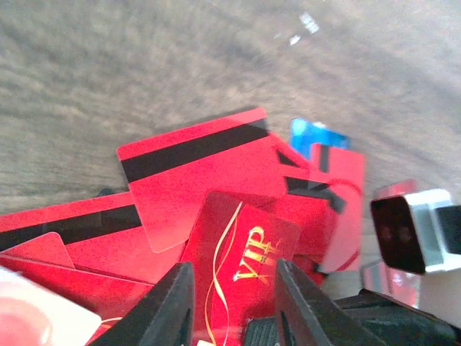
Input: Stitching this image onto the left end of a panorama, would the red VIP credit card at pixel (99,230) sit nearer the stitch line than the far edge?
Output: no
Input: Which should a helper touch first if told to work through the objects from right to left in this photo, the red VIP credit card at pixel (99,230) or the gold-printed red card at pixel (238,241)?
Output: the gold-printed red card
